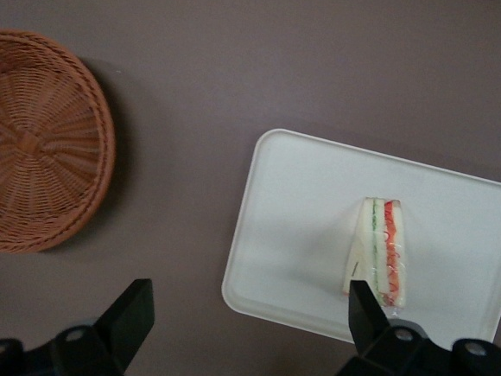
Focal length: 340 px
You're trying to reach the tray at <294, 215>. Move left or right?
Right for the tray at <294, 215>.

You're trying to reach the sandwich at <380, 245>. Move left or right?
Right for the sandwich at <380, 245>.

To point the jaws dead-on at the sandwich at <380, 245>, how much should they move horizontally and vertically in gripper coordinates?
The gripper should go 142 millimeters to the right and 77 millimeters down.

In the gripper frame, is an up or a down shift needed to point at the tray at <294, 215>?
In the gripper frame, the vertical direction toward the tray at <294, 215> is down.

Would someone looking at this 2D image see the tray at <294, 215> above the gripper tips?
Yes.

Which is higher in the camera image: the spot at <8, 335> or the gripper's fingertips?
The gripper's fingertips are higher in the camera image.

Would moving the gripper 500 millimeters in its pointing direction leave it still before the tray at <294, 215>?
no

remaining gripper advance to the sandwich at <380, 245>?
250 millimeters.

